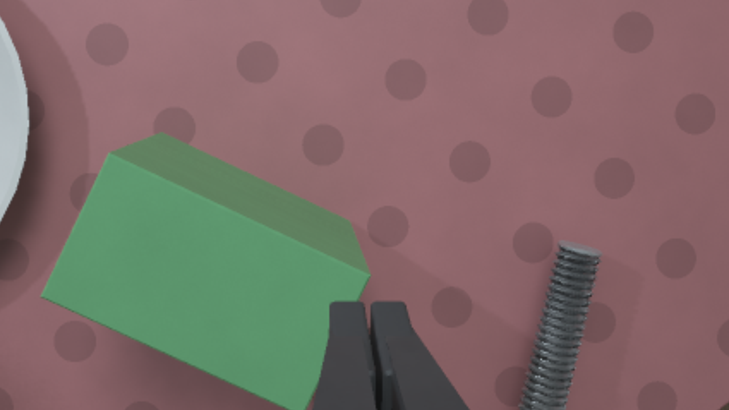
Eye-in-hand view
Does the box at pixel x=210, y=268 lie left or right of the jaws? left
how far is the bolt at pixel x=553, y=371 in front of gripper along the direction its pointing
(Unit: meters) 0.178 m
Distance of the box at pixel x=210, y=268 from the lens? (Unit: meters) 0.246 m
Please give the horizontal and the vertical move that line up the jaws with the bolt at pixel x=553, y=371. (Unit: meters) right: 0.094 m / down: 0.108 m
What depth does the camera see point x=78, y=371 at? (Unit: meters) 0.345 m
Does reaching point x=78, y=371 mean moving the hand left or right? left
